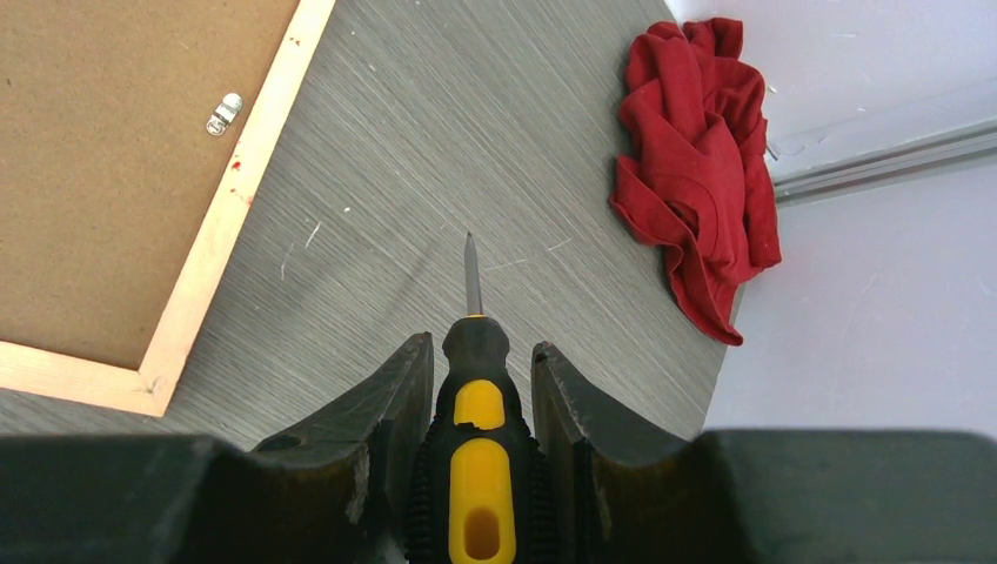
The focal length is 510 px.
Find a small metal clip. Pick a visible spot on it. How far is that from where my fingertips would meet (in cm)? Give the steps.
Where the fingertips would meet: pixel (482, 350), depth ≈ 14.9 cm
Small metal clip: pixel (226, 111), depth ≈ 24.6 cm
Ahead = object depth − fingertip depth = 24.6 − 14.9 = 9.7 cm
Right of the fingertips ≈ -12.7 cm
Down from the fingertips ≈ -10.4 cm
Straight-line distance = √(ahead² + right² + down²) = √(9.7² + (-12.7)² + (-10.4)²) = 19.1 cm
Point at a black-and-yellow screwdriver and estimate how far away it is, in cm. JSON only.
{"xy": [479, 516], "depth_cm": 9.4}
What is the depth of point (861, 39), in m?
0.490
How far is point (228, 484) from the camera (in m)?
0.041
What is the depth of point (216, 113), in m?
0.243
